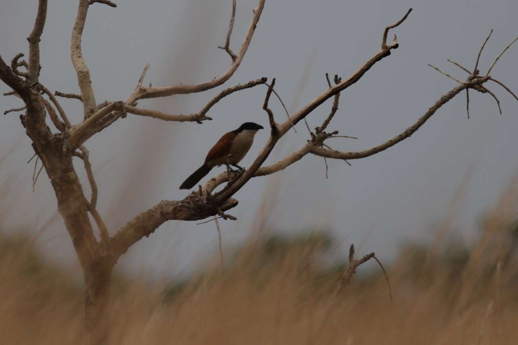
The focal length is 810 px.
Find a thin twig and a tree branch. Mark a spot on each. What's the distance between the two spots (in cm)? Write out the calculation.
Thin twig: at (196, 115), depth ≈ 259.0 cm
Tree branch: at (296, 120), depth ≈ 247.4 cm
Gap across the image ≈ 31.7 cm
Depth gap = 259.0 − 247.4 = 11.6 cm
Straight-line distance = √(gap across the image² + depth gap²) = √(31.7² + 11.6²) = 33.8 cm
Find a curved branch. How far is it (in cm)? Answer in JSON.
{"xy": [345, 154], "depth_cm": 290.9}
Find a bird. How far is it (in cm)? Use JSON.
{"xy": [225, 152], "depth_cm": 336.1}
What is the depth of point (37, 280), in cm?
183.6
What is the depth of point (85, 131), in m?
2.663
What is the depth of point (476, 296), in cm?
199.8
